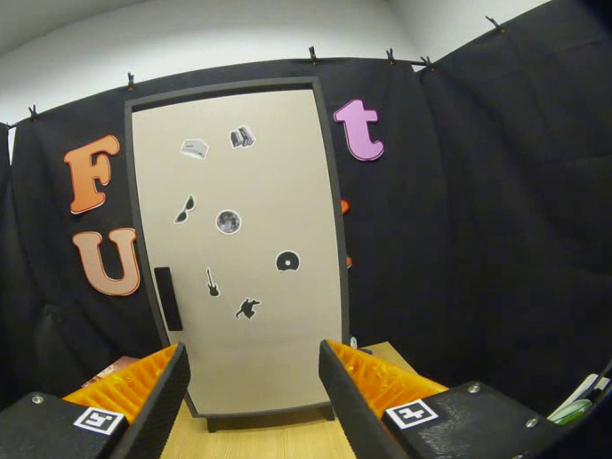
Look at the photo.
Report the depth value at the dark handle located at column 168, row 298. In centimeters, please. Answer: 44.6 centimeters.
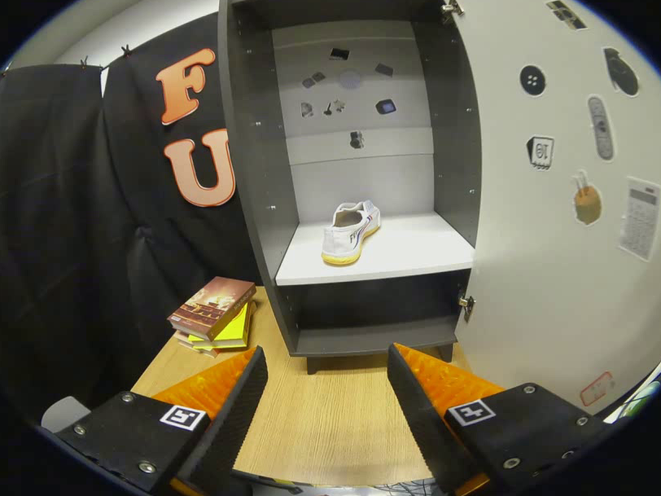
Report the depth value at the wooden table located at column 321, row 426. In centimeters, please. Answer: 40.8 centimeters.
